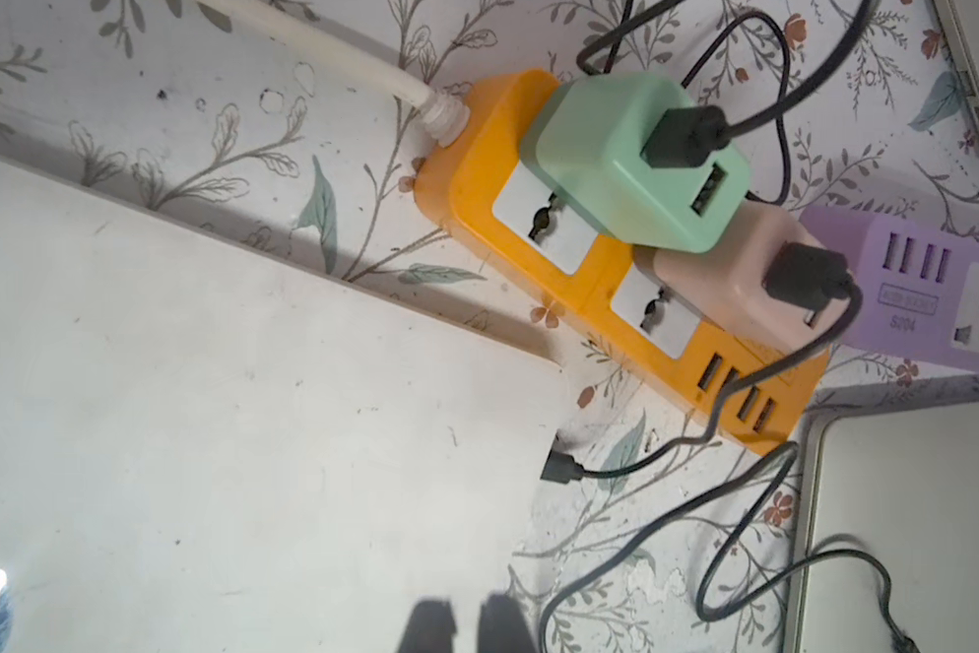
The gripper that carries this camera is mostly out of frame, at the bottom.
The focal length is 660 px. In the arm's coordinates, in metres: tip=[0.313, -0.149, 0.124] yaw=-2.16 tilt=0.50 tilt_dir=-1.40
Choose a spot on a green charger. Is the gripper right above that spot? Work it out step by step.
Green charger: at (626, 165)
Going straight down, the gripper lands at: (349, 401)
Gap right in the image ≈ 0.053 m
Gap up in the image ≈ 0.062 m
Image right, in the arm's axes = (cos(yaw), sin(yaw)) = (cos(-2.16), sin(-2.16)) = (-0.556, -0.831)
Image up, in the arm's axes = (-sin(yaw), cos(yaw)) = (0.831, -0.556)
Move = gap right × image right + gap up × image up = 0.053 × (-0.556, -0.831) + 0.062 × (0.831, -0.556) = (0.022, -0.079) m
Goal = tip + move = (0.313, -0.149) + (0.022, -0.079) = (0.335, -0.228) m
Distance to move = √(0.022² + (-0.079)²) = 0.082 m
Lined up (within 0.02 m)? 0.082 ≥ 0.02, so no
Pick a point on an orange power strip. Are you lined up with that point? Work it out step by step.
Orange power strip: at (697, 370)
Going straight down, the gripper lands at: (349, 401)
Gap right in the image ≈ 0.114 m
Gap up in the image ≈ -0.001 m
Image right, in the arm's axes = (cos(yaw), sin(yaw)) = (cos(-2.16), sin(-2.16)) = (-0.556, -0.831)
Image up, in the arm's axes = (-sin(yaw), cos(yaw)) = (0.831, -0.556)
Move = gap right × image right + gap up × image up = 0.114 × (-0.556, -0.831) + (-0.001) × (0.831, -0.556) = (-0.064, -0.094) m
Goal = tip + move = (0.313, -0.149) + (-0.064, -0.094) = (0.249, -0.243) m
Distance to move = √((-0.064)² + (-0.094)²) = 0.114 m
Lined up (within 0.02 m)? 0.114 ≥ 0.02, so no
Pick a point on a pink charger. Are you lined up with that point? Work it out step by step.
Pink charger: at (728, 278)
Going straight down, the gripper lands at: (349, 401)
Gap right in the image ≈ 0.088 m
Gap up in the image ≈ 0.036 m
Image right, in the arm's axes = (cos(yaw), sin(yaw)) = (cos(-2.16), sin(-2.16)) = (-0.556, -0.831)
Image up, in the arm's axes = (-sin(yaw), cos(yaw)) = (0.831, -0.556)
Move = gap right × image right + gap up × image up = 0.088 × (-0.556, -0.831) + 0.036 × (0.831, -0.556) = (-0.019, -0.093) m
Goal = tip + move = (0.313, -0.149) + (-0.019, -0.093) = (0.294, -0.242) m
Distance to move = √((-0.019)² + (-0.093)²) = 0.095 m
Lined up (within 0.02 m)? 0.095 ≥ 0.02, so no
